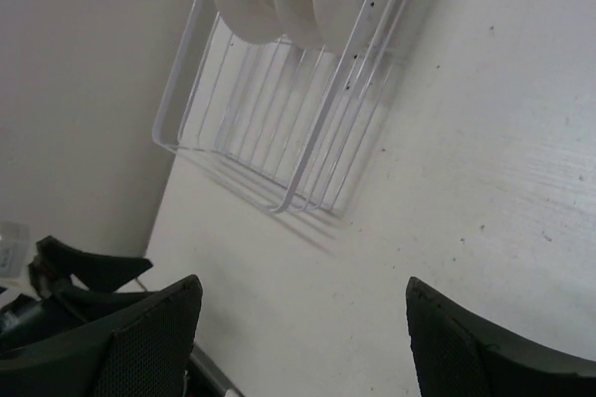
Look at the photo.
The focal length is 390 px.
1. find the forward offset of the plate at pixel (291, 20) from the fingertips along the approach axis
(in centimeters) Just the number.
34.5
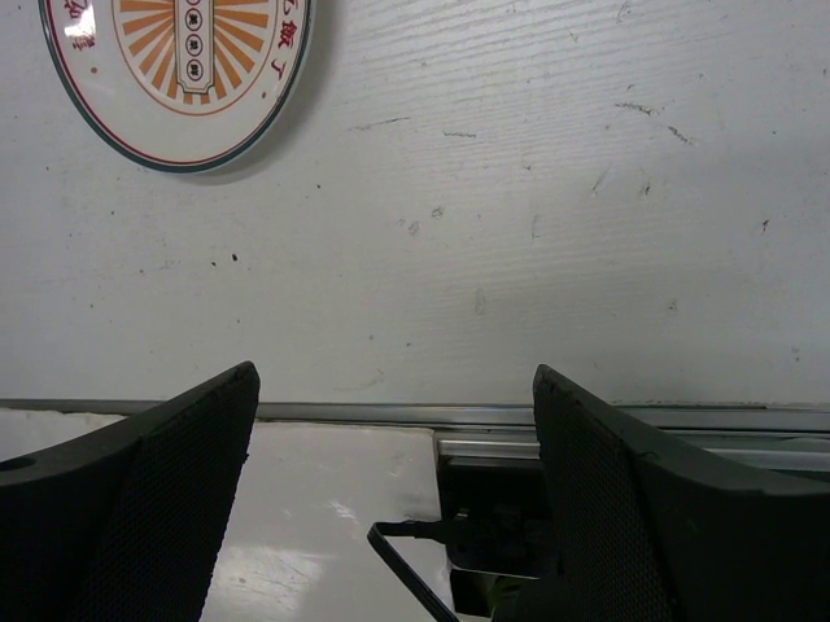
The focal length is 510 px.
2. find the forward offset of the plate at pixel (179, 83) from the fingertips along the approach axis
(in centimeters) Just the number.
20.3
